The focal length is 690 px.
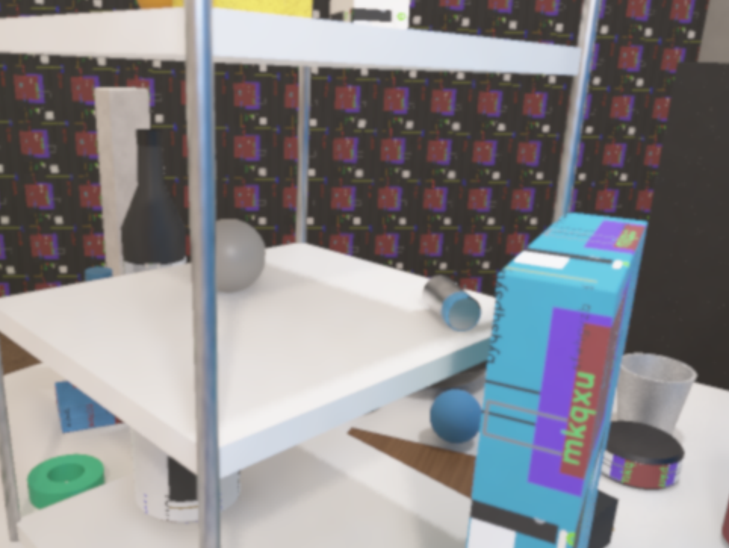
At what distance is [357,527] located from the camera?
562 mm

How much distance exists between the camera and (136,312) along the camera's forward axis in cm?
48.3

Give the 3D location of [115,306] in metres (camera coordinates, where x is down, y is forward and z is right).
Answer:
(0.024, 0.493, -0.180)

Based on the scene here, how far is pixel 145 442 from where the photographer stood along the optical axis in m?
0.53

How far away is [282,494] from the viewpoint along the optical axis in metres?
0.60

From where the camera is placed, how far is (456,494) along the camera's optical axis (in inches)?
24.34

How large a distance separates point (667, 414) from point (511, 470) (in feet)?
1.52

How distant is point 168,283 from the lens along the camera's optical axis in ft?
1.81

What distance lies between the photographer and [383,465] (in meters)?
0.66

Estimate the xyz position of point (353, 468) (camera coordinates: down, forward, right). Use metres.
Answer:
(0.184, 0.648, -0.011)

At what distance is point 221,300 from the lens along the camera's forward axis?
0.52 m

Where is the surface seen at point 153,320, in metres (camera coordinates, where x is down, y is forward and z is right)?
(0.032, 0.470, -0.146)

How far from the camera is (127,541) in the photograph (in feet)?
1.73
